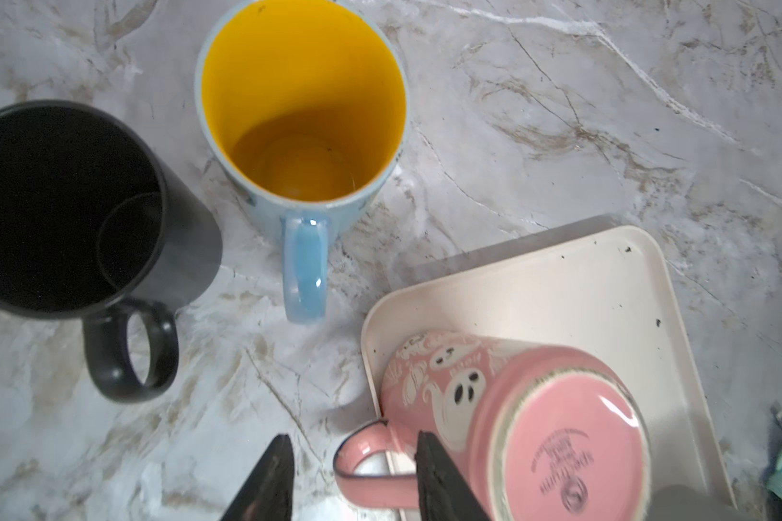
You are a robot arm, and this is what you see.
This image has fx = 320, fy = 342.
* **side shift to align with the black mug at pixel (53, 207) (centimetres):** 15 left
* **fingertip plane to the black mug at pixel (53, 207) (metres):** 0.10
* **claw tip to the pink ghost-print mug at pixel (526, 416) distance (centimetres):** 7
